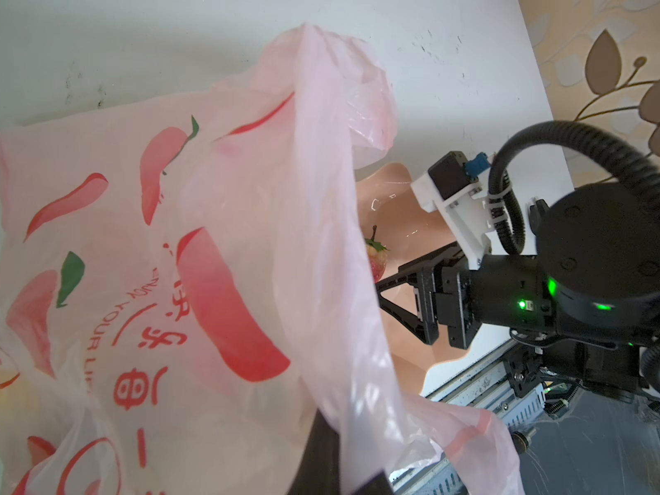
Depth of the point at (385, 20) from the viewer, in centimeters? 44.3 centimeters.
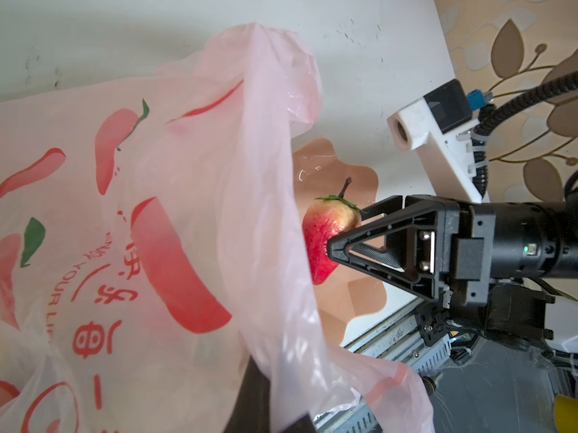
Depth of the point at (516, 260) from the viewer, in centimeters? 19.6 centimeters.
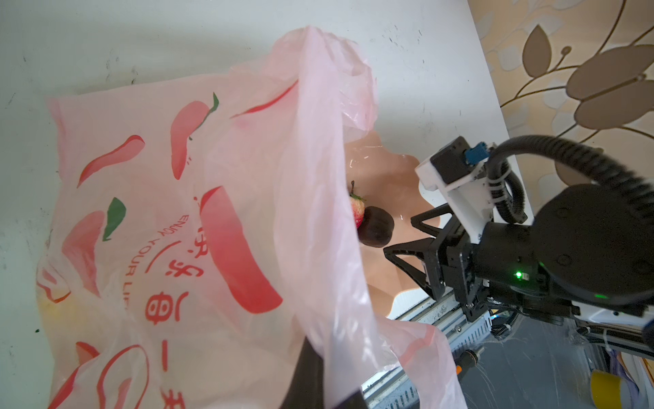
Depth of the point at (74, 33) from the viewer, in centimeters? 27.4 centimeters.
